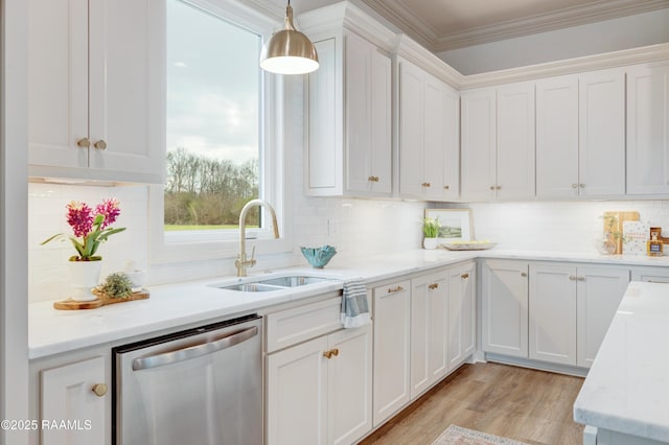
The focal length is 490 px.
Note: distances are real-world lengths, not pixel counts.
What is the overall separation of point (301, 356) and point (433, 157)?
8.13ft

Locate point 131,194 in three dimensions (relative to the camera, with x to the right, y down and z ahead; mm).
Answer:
(-914, -124, 2203)

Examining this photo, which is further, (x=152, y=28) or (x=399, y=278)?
(x=399, y=278)

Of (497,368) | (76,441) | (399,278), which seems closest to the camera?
(76,441)

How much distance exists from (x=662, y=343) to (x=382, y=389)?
1.74m

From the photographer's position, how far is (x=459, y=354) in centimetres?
388

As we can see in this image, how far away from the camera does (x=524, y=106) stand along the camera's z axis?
14.4ft

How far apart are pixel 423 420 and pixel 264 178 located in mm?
1800

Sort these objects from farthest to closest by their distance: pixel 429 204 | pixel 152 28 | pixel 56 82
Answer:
1. pixel 429 204
2. pixel 152 28
3. pixel 56 82

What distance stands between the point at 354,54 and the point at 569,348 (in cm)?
281

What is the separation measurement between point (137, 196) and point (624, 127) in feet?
12.2

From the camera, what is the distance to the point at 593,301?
12.5 ft

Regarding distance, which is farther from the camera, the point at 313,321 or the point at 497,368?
the point at 497,368

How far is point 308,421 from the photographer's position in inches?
86.9

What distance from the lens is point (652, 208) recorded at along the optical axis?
414cm

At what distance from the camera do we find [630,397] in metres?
0.91

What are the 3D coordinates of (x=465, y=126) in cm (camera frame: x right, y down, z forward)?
(125, -91, 465)

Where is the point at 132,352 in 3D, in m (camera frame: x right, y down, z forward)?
(-0.61, 0.39, 1.47)

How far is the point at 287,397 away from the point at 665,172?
11.4ft

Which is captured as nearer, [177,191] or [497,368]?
[177,191]

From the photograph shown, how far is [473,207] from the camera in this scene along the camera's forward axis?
16.3 feet

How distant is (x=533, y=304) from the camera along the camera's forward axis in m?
4.02

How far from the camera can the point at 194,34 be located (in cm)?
264
